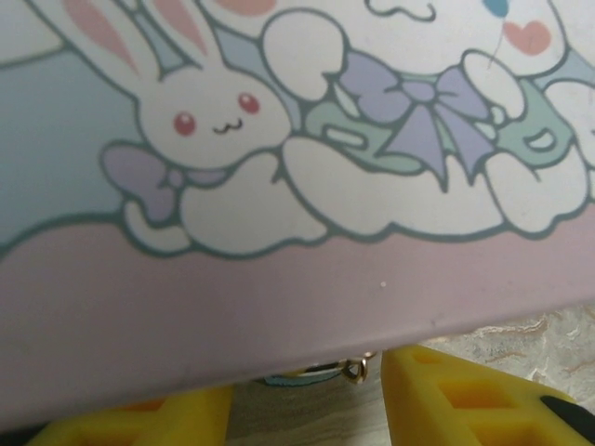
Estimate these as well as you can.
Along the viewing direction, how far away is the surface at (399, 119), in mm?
52 mm.
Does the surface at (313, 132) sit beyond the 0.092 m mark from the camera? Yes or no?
no
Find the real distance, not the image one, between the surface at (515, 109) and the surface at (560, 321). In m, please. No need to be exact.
Looks like 0.12 m.
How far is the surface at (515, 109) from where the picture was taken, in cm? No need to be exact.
Estimated at 6 cm.
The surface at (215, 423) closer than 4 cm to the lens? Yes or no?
no
